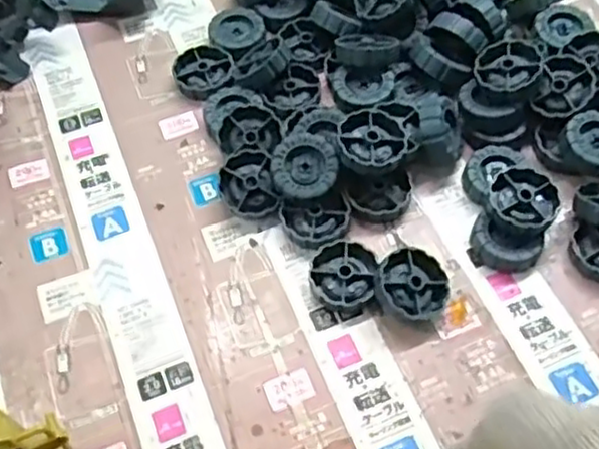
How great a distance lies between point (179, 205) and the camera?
42.9 centimetres

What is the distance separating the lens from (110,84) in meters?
0.483

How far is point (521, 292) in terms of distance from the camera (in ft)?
1.274

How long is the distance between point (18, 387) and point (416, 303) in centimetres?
21.0

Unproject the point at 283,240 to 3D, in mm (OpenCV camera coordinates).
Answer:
(-9, 9, 412)

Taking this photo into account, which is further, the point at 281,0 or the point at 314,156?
the point at 281,0

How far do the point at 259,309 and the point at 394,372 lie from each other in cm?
8.0

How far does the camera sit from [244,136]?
43.2cm

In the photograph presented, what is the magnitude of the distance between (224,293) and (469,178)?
0.511ft

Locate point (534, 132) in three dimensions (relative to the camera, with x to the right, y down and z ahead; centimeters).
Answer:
(14.3, -5.6, 43.4)

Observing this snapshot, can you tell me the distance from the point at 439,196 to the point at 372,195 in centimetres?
4.2

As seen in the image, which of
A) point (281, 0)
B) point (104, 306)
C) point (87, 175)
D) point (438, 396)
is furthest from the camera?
point (281, 0)

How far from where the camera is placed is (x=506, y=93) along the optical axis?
16.81 inches

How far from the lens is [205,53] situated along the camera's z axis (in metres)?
0.479

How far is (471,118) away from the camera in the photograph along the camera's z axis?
43.4 cm

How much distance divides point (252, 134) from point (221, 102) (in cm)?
3.9

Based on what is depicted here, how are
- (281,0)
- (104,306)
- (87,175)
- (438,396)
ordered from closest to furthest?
1. (438,396)
2. (104,306)
3. (87,175)
4. (281,0)

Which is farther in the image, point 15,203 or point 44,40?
point 44,40

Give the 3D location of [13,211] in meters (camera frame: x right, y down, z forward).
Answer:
(-0.170, -0.007, 0.431)

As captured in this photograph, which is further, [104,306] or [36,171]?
[36,171]

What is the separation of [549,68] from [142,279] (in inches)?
10.75

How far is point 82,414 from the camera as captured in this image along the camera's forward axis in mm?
364

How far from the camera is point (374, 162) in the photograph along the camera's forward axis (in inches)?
15.56
